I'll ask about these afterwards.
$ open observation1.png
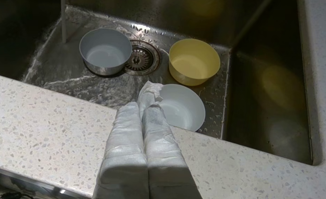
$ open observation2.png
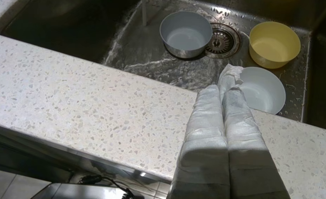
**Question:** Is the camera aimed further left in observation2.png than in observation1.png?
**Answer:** yes

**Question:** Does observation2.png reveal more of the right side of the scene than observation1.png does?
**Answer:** no

